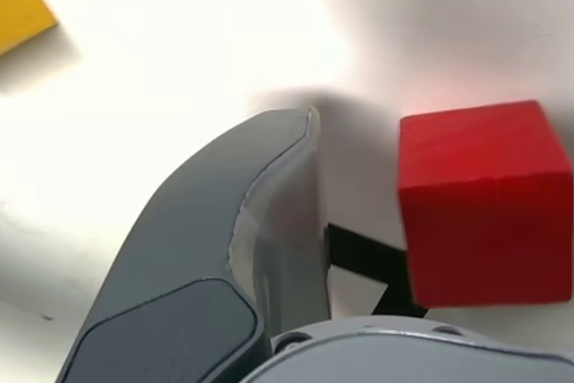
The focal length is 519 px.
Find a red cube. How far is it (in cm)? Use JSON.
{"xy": [488, 202], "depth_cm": 11.4}
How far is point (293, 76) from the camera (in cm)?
15.7
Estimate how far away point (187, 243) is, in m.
0.08
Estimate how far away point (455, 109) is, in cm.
15.2
